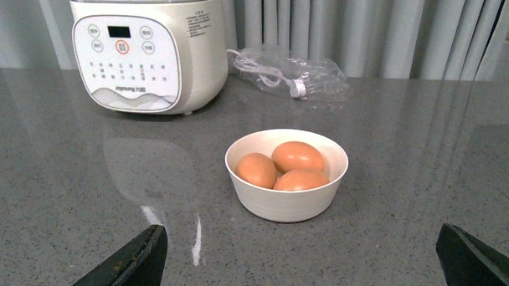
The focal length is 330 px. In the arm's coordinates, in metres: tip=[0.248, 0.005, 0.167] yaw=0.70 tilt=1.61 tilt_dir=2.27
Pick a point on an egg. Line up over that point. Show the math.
Egg: at (300, 178)
Spot straight below the gripper: below the picture
Gap right in the picture ≈ 0.017 m
Gap up in the picture ≈ 0.177 m
Picture right, in the arm's axes = (cos(yaw), sin(yaw)) = (cos(0.70), sin(0.70)) = (0.765, 0.644)
Picture up, in the arm's axes = (-sin(yaw), cos(yaw)) = (-0.644, 0.765)
Move = gap right × picture right + gap up × picture up = 0.017 × (0.765, 0.644) + 0.177 × (-0.644, 0.765) = (-0.101, 0.146) m
Target = tip + move = (0.248, 0.005) + (-0.101, 0.146) = (0.147, 0.151) m
Length of the move = √((-0.101)² + 0.146²) = 0.178 m
Lined up already (within 0.02 m)? 0.178 ≥ 0.02, so no
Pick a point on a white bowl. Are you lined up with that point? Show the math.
White bowl: at (272, 205)
Spot straight below the gripper: below the picture
Gap right in the picture ≈ -0.007 m
Gap up in the picture ≈ 0.161 m
Picture right, in the arm's axes = (cos(yaw), sin(yaw)) = (cos(0.70), sin(0.70)) = (0.765, 0.644)
Picture up, in the arm's axes = (-sin(yaw), cos(yaw)) = (-0.644, 0.765)
Move = gap right × picture right + gap up × picture up = -0.007 × (0.765, 0.644) + 0.161 × (-0.644, 0.765) = (-0.109, 0.119) m
Target = tip + move = (0.248, 0.005) + (-0.109, 0.119) = (0.139, 0.124) m
Length of the move = √((-0.109)² + 0.119²) = 0.161 m
Lined up (within 0.02 m)? 0.161 ≥ 0.02, so no
